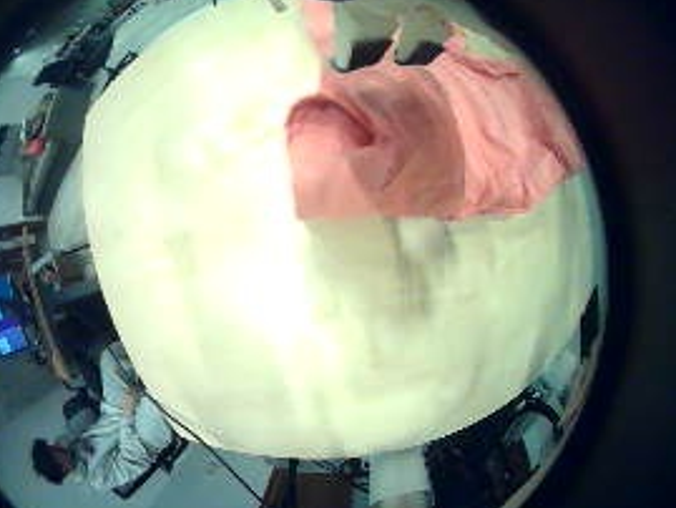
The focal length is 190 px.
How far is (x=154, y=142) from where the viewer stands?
131mm

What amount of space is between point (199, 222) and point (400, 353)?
0.770ft

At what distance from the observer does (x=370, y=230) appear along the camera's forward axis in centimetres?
15.9

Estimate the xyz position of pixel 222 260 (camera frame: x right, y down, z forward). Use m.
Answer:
(-0.106, 0.004, 0.152)

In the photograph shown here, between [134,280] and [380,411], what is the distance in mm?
357

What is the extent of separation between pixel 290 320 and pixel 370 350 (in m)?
0.082

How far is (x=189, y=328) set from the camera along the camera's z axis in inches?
6.20

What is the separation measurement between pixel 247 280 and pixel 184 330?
0.374 feet

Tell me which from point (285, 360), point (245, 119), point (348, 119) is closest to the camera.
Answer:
point (348, 119)

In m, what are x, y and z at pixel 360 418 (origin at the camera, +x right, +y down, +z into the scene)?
(0.043, 0.191, 0.181)

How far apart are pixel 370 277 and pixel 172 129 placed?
0.259 m

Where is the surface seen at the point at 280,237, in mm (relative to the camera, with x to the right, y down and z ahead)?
(-48, -15, 154)

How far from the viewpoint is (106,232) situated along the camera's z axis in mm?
134

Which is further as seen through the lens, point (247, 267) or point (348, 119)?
point (247, 267)

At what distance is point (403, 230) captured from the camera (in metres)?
0.161

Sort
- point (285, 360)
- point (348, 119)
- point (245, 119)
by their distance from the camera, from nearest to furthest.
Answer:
point (348, 119) < point (245, 119) < point (285, 360)

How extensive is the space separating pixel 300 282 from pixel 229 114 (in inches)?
6.94

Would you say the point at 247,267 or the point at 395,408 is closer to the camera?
the point at 247,267

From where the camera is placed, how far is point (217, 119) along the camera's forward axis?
0.451 feet

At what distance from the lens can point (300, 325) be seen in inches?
6.44

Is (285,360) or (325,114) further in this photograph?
(285,360)

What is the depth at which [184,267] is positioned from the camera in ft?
0.492

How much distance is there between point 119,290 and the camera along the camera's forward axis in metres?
0.145
